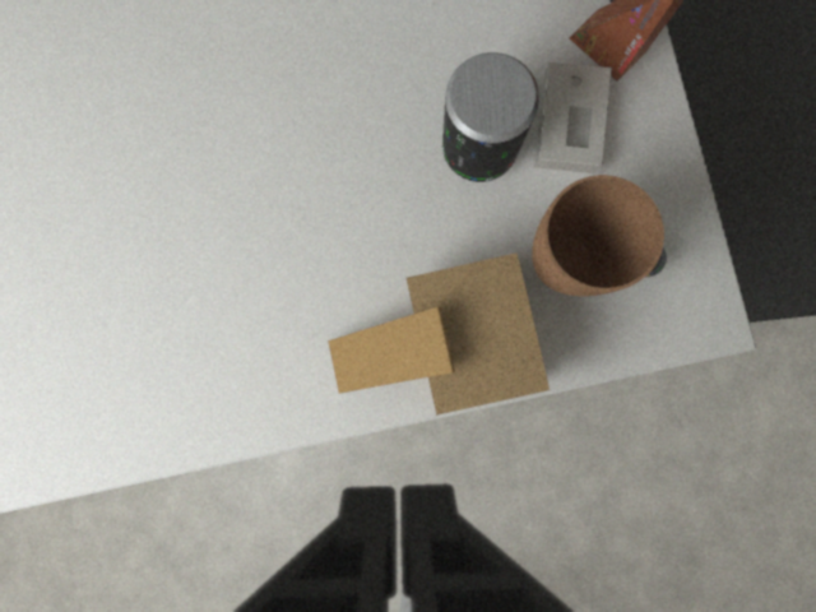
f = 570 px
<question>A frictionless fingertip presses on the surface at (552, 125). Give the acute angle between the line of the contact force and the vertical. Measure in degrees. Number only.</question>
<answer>0</answer>
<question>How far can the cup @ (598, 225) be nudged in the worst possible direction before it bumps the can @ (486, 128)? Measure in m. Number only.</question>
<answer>0.057</answer>
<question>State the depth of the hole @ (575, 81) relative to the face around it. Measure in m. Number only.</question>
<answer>0.004</answer>
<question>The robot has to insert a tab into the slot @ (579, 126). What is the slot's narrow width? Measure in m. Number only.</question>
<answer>0.021</answer>
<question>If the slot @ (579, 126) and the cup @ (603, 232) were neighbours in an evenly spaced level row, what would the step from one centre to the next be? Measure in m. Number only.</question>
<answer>0.123</answer>
